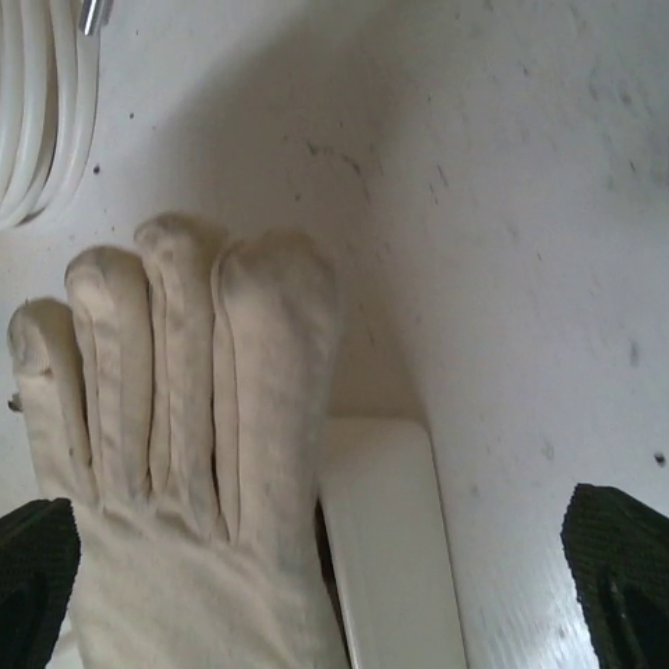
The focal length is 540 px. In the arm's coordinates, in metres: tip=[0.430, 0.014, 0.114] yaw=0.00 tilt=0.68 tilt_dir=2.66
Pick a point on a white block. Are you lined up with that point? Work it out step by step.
White block: pixel (386, 544)
Spot straight below the gripper: (497, 386)
Offset right in the image ~ -0.017 m
Offset up in the image ~ -0.041 m
Image right, in the arm's axes = (cos(yaw), sin(yaw)) = (cos(0.00), sin(0.00)) = (1.000, 0.000)
Image up, in the arm's axes = (-sin(yaw), cos(yaw)) = (0.000, 1.000)
Move = offset right * image right + offset up * image up = -0.017 * (1.000, 0.000) + (-0.041) * (0.000, 1.000) = (-0.017, -0.041) m
Target = tip + move = (0.430, 0.014) + (-0.017, -0.041) = (0.413, -0.027) m
Distance to move = sqrt((-0.017)**2 + (-0.041)**2) = 0.044 m
Lined up (within 0.02 m)? 0.044 >= 0.02, so no
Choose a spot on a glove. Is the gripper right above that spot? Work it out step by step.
Glove: pixel (170, 459)
Spot straight below the gripper: (497, 386)
Offset right in the image ~ -0.071 m
Offset up in the image ~ -0.016 m
Image right, in the arm's axes = (cos(yaw), sin(yaw)) = (cos(0.00), sin(0.00)) = (1.000, 0.000)
Image up, in the arm's axes = (-sin(yaw), cos(yaw)) = (0.000, 1.000)
Move = offset right * image right + offset up * image up = -0.071 * (1.000, 0.000) + (-0.016) * (0.000, 1.000) = (-0.071, -0.016) m
Target = tip + move = (0.430, 0.014) + (-0.071, -0.016) = (0.359, -0.002) m
Distance to move = sqrt((-0.071)**2 + (-0.016)**2) = 0.073 m
Lined up (within 0.02 m)? 0.073 >= 0.02, so no
